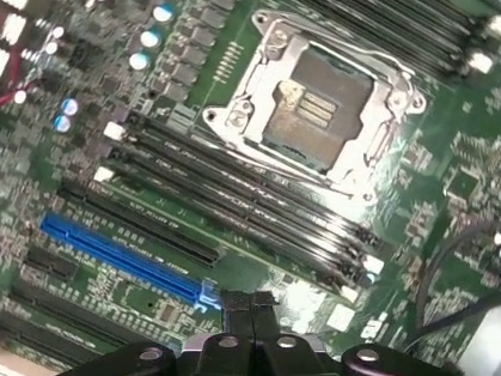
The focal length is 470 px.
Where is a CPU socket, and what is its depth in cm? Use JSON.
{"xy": [319, 103], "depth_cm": 24.6}
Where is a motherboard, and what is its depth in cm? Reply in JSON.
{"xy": [274, 109], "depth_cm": 24.5}
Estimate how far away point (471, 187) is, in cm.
25.8
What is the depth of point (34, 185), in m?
0.248
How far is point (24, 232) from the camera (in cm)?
24.8
